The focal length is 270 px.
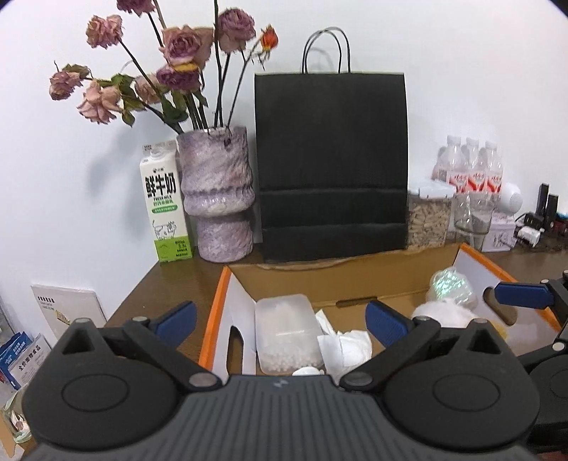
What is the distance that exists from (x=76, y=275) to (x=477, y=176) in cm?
115.1

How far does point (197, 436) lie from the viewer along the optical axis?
0.129 feet

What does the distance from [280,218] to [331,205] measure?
9.0 centimetres

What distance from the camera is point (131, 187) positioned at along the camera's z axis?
0.557 m

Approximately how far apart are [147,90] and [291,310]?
0.441 meters

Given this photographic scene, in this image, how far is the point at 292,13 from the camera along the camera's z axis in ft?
1.319

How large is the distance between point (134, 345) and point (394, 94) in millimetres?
455

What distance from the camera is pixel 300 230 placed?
0.456 metres

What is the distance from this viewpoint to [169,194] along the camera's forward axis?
462 millimetres

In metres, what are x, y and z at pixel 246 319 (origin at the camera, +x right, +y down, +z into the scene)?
(-0.039, 0.091, 0.283)

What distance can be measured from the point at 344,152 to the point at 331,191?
69mm

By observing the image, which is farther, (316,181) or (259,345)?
(316,181)

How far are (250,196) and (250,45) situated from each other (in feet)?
1.043

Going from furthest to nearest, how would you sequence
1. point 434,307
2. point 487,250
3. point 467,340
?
1. point 487,250
2. point 434,307
3. point 467,340

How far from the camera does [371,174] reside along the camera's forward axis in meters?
0.416

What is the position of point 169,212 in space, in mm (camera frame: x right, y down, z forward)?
(-214, -47, 472)

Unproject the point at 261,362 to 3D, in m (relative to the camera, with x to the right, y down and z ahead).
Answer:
(-0.020, 0.119, 0.233)

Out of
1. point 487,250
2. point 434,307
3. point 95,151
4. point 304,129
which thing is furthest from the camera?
point 95,151

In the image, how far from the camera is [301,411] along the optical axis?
4.8 cm

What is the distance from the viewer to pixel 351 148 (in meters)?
0.405

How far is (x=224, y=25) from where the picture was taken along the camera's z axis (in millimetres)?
272

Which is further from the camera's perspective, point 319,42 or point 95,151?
point 95,151

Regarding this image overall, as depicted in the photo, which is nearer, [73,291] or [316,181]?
[316,181]
